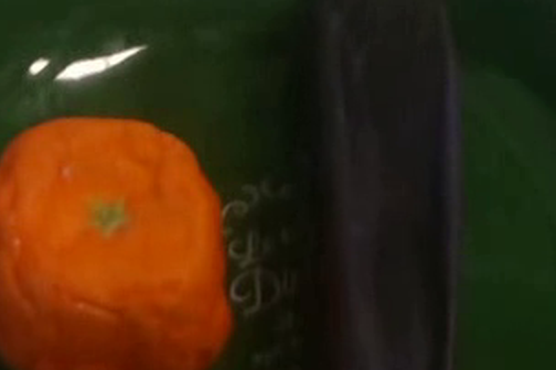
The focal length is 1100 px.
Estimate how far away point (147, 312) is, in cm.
23.4
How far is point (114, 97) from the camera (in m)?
0.302
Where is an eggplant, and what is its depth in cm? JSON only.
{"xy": [384, 52], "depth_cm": 27.3}
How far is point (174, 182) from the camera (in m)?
0.241
